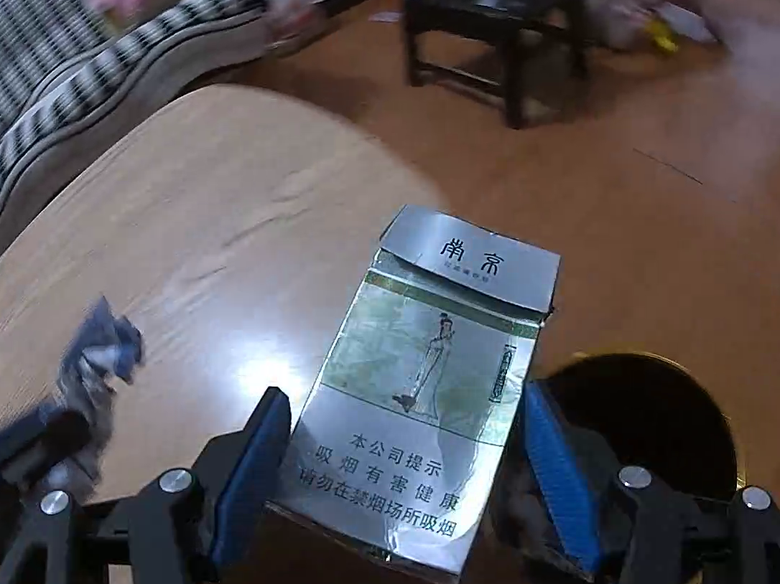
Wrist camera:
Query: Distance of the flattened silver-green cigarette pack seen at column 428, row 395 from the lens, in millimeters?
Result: Around 118 millimeters.
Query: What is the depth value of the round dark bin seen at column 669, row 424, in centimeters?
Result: Around 38.1 centimeters.
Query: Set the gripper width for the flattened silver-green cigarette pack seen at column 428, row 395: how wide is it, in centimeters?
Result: Around 5.6 centimeters.
